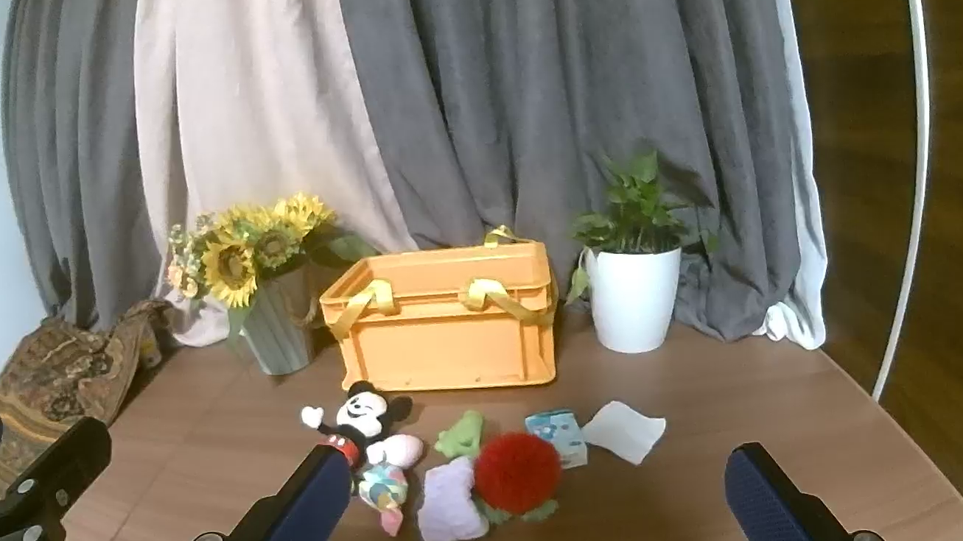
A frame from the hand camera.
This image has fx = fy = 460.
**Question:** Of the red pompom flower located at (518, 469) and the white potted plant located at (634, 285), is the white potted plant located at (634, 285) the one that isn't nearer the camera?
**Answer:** yes

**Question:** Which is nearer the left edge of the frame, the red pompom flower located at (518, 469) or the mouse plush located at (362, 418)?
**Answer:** the mouse plush

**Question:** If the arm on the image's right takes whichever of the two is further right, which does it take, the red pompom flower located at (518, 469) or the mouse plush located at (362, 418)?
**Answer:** the red pompom flower

